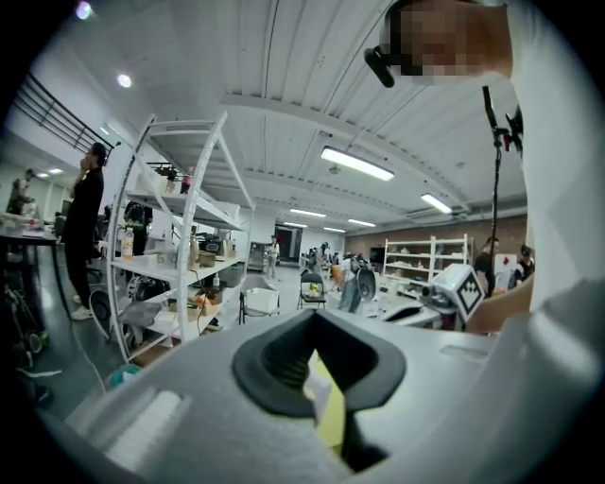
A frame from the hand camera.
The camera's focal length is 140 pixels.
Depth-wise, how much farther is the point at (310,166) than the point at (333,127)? 1.30 m
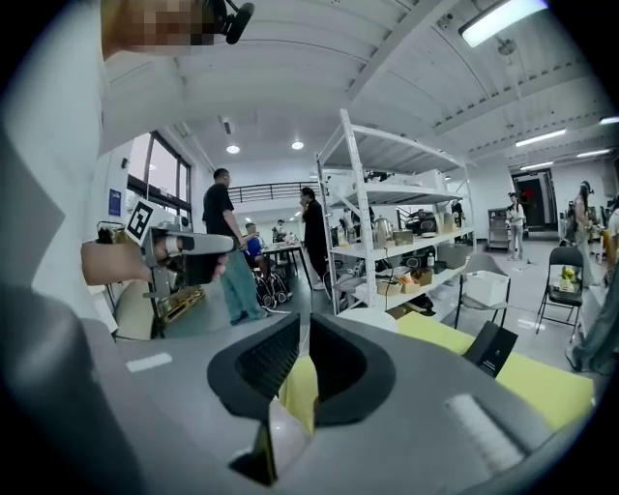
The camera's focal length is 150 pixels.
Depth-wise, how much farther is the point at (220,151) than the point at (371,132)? 4.33 m
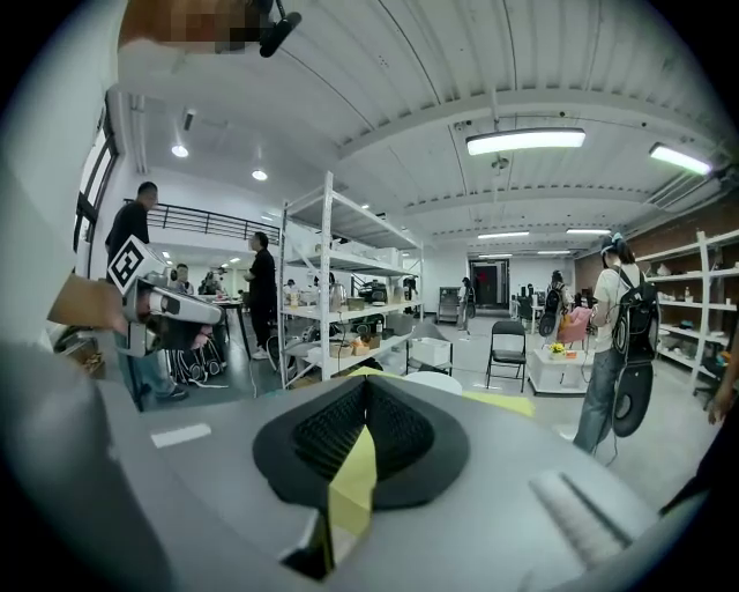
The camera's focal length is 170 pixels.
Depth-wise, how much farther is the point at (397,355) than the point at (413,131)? 1.15 m
